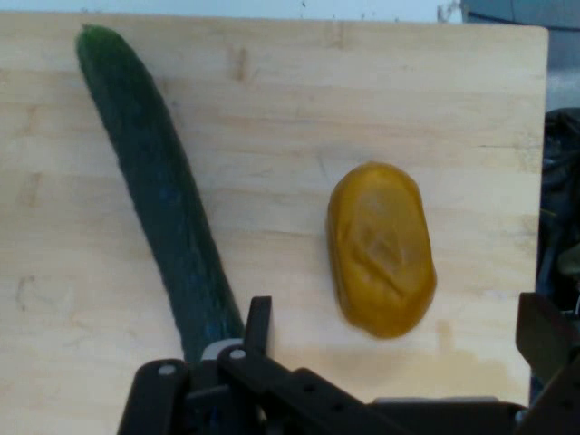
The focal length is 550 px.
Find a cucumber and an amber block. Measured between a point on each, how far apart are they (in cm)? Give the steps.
Cucumber: pixel (159, 194), depth ~ 32.2 cm
Amber block: pixel (381, 247), depth ~ 27.2 cm
Offset in the image plane ~ 12.5 cm
Depth offset = 32.2 - 27.2 = 5.0 cm
Straight-line distance = sqrt(offset in the image plane**2 + depth offset**2) = sqrt(12.5**2 + 5.0**2) = 13.5 cm
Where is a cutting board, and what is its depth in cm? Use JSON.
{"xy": [273, 119], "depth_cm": 36.0}
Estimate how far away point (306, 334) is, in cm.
32.8
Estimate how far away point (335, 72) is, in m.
0.360
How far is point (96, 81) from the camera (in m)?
0.337
